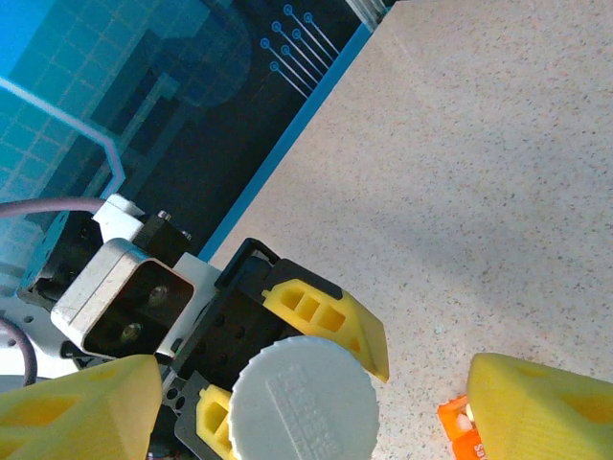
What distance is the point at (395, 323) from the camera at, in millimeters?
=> 401 millimeters
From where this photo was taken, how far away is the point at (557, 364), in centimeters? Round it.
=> 29 centimeters
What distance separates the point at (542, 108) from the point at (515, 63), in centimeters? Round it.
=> 9 centimeters
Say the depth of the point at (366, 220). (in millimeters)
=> 497 millimeters
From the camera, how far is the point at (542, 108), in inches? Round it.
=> 15 inches
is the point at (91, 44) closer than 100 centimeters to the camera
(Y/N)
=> Y
